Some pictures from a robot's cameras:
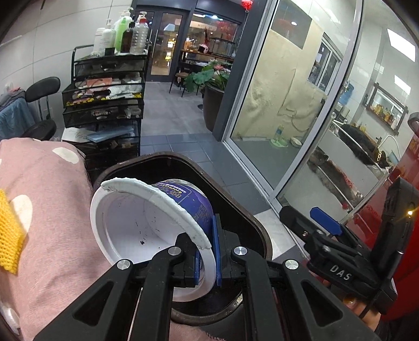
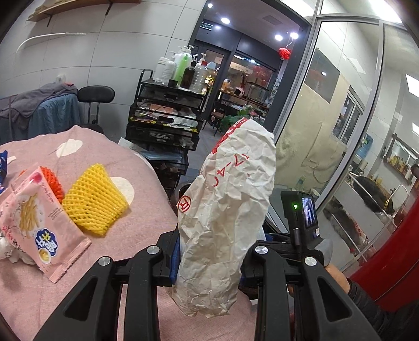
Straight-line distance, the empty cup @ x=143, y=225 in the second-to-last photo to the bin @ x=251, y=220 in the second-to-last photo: 0.20 m.
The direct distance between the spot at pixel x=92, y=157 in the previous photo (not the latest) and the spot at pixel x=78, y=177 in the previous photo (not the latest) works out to 0.43 m.
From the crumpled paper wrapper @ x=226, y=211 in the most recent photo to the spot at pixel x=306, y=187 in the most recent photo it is 2.48 m.
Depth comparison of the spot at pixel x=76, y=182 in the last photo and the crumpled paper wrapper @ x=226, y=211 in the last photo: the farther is the spot at pixel x=76, y=182 in the last photo.
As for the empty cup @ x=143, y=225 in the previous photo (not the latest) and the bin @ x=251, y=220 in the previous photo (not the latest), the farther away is the bin.
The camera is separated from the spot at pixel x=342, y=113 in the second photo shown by 1.68 m.
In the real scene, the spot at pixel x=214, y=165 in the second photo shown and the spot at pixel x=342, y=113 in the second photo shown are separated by 2.59 m, point to point.
